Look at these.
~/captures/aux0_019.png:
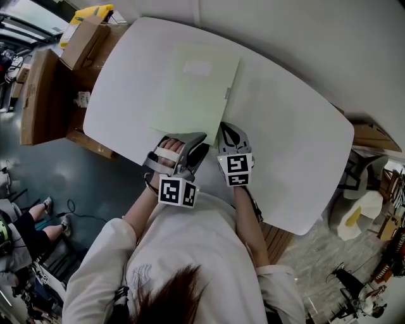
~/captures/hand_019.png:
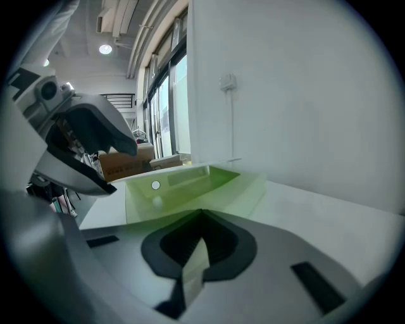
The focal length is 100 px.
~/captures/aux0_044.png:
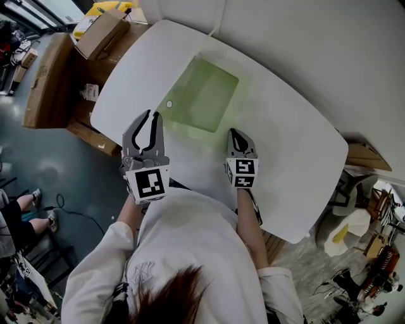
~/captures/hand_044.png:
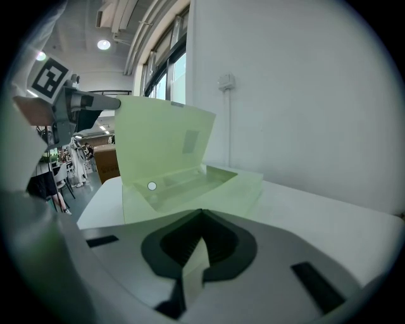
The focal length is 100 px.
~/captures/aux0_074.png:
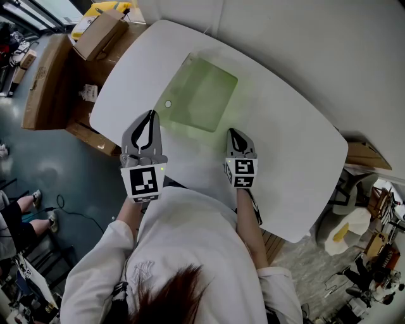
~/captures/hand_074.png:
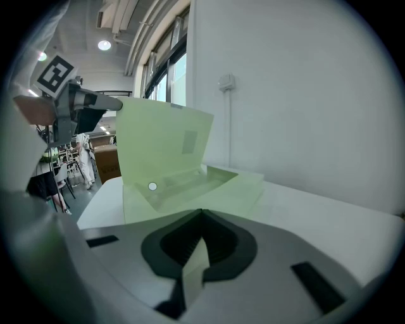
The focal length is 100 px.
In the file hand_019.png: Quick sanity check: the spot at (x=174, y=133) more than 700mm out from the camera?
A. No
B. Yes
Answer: B
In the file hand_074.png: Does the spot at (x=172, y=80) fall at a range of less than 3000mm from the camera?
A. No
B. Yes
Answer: B
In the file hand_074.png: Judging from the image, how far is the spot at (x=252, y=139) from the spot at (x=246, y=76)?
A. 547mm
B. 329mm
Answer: B
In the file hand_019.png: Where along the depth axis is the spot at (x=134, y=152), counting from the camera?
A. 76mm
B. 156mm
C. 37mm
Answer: A
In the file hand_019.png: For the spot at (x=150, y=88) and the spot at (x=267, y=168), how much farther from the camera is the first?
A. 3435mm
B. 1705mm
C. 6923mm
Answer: B
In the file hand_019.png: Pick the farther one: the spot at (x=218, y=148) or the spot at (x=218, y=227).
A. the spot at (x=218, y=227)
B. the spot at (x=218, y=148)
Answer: B
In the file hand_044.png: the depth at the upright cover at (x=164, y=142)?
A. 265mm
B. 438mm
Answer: A
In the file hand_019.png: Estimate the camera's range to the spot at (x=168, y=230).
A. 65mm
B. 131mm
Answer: A
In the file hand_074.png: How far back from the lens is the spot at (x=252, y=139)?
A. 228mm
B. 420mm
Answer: B
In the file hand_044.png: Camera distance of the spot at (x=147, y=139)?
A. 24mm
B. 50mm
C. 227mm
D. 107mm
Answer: C
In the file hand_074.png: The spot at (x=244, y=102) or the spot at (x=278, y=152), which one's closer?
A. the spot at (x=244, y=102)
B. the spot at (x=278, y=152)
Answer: B
